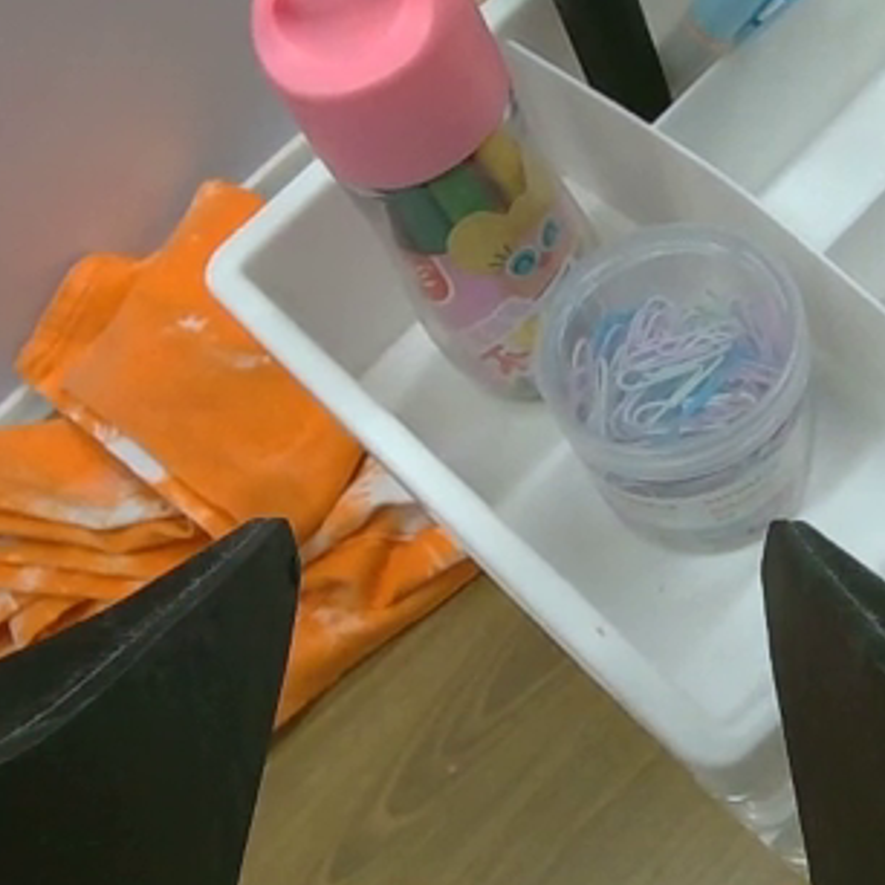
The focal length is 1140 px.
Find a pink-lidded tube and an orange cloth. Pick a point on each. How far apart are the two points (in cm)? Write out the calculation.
Pink-lidded tube: at (371, 36), depth ≈ 20.4 cm
Orange cloth: at (36, 522), depth ≈ 50.3 cm
Difference in the image plane ≈ 23.6 cm
Depth difference = 50.3 − 20.4 = 29.9 cm
Straight-line distance = √(difference in the image plane² + depth difference²) = √(23.6² + 29.9²) = 38.1 cm
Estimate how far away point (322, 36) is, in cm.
20.7
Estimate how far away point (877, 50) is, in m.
0.317
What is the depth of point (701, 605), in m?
0.268
